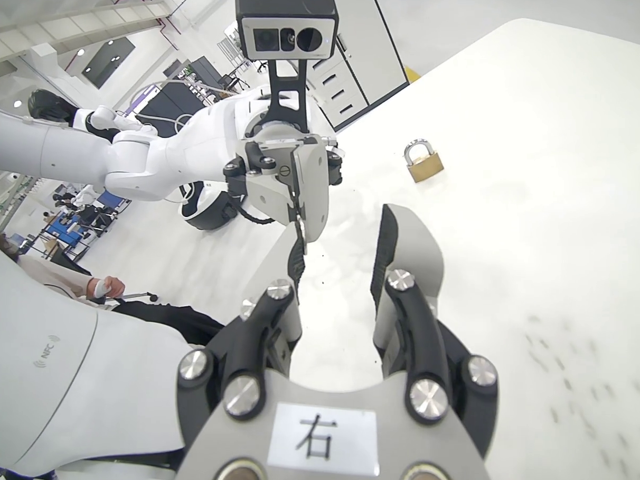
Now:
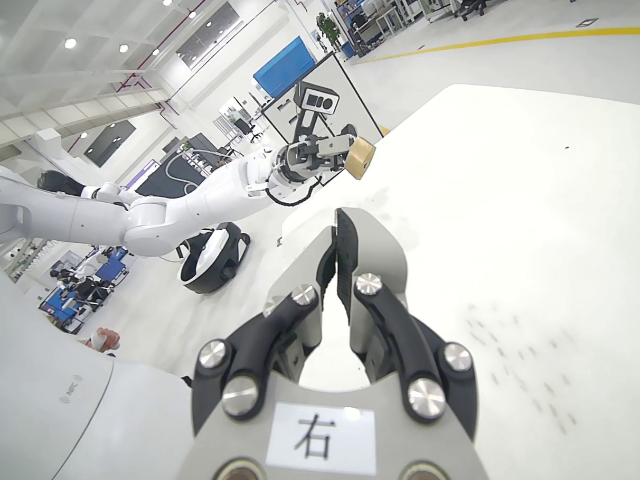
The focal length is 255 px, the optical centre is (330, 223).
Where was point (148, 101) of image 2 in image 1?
[147, 16]
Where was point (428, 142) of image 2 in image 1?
[483, 89]
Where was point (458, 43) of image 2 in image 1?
out of view
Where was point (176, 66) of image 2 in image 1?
out of view
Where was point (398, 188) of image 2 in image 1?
[439, 144]
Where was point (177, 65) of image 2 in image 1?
out of view
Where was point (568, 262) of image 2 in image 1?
out of view
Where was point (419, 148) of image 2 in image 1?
[469, 94]
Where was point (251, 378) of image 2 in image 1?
on the gripper
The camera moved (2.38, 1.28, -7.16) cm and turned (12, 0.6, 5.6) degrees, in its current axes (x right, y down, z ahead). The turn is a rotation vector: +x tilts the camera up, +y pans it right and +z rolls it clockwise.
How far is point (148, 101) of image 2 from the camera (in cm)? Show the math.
In image 1: (147, 16)
Lens distortion: too large to triangulate
Depth by eye ≈ 566.4 cm
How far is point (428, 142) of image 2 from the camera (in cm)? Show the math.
In image 1: (483, 89)
Lens distortion: small
With the camera's turn undone = (483, 89) rotated by (-12, -0.6, -5.6) degrees = (457, 139)
Parallax in x = 457 − 428 = 29 px
Pixels from centre = 457 − 330 = 127 px
Depth = (focal length × move right − pixels from centre × move ahead) / parallax = (255 × 2.38 − 127 × (-7.16)) / 29 = (606.9 − (-909.32)) / 29 = 1516.22 / 29 = 52.3 cm
